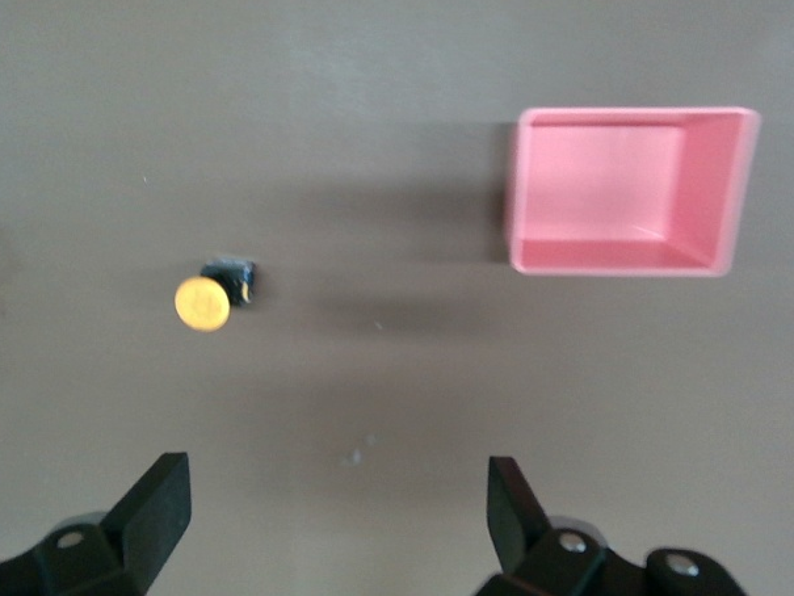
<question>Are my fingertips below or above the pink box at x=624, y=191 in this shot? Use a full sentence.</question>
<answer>The fingertips appear below the pink box at x=624, y=191 in the shot.</answer>
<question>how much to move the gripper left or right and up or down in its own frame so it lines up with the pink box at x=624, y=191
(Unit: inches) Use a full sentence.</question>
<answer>The in-plane displacement from the gripper axis to the pink box at x=624, y=191 amounts to 8.3 inches to the right and 4.2 inches up.</answer>
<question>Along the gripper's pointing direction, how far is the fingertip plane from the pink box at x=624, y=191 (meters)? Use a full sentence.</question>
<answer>To be level with the pink box at x=624, y=191, the gripper must still advance 0.251 meters.</answer>
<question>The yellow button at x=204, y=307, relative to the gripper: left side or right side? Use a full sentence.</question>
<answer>From the hand's current position, the yellow button at x=204, y=307 is to the left.</answer>
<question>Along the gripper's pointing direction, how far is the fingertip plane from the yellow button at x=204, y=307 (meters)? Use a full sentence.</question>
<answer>The fingertips would come level with the yellow button at x=204, y=307 after a forward move of 0.203 meters.</answer>
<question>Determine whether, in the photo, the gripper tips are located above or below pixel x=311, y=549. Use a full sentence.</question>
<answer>In the photo, the gripper tips are above pixel x=311, y=549.</answer>
